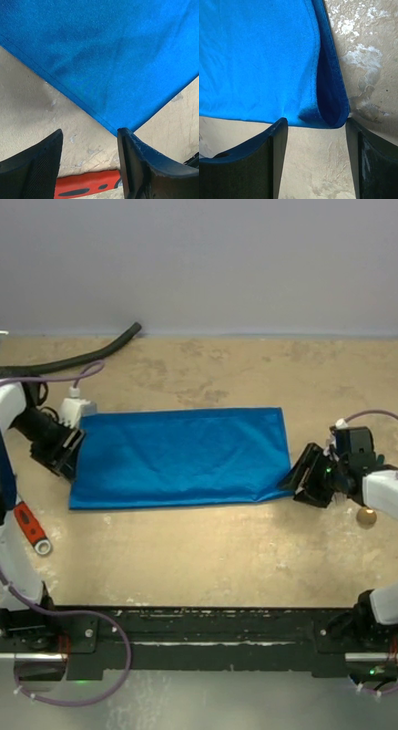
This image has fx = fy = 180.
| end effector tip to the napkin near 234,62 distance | 134 mm |
